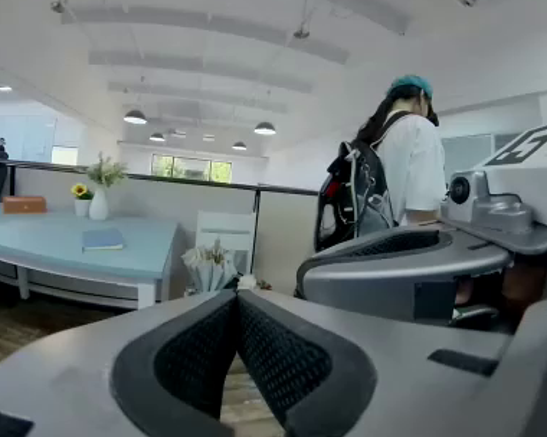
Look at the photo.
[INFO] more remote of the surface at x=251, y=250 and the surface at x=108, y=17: The surface at x=108, y=17.
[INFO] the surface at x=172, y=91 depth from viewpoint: 4.33m.
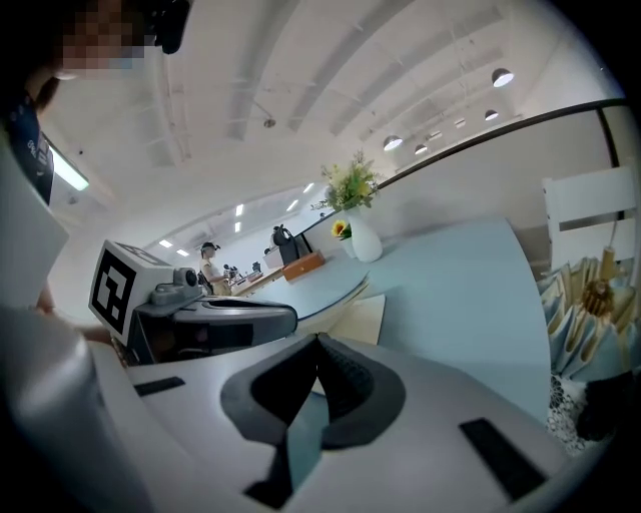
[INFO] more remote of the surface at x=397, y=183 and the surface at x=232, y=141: The surface at x=232, y=141.
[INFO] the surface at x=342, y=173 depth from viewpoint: 0.41m.
